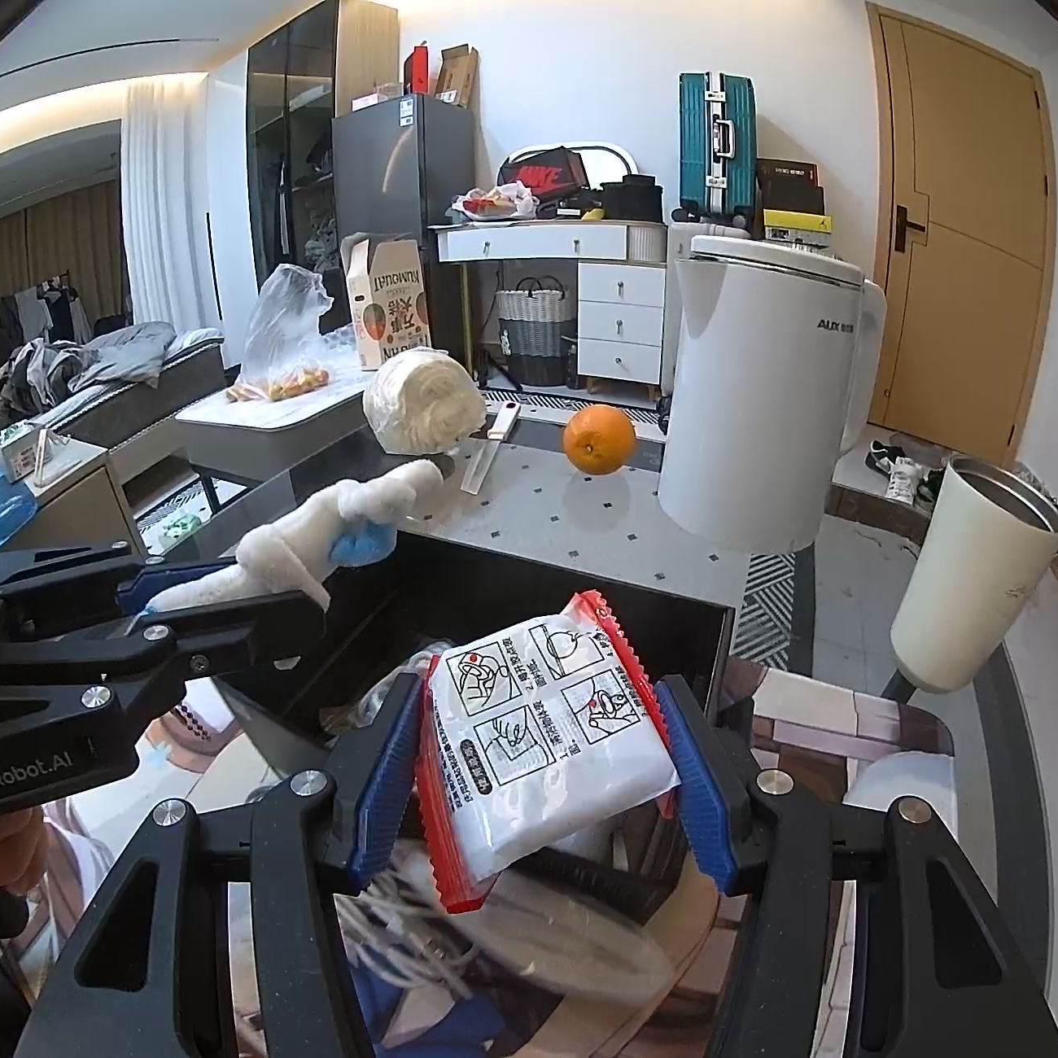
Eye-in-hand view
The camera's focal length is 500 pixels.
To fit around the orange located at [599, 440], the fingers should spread 6.6 cm.
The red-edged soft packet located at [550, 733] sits 10.0 cm from the camera.
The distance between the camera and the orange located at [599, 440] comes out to 41.9 cm.
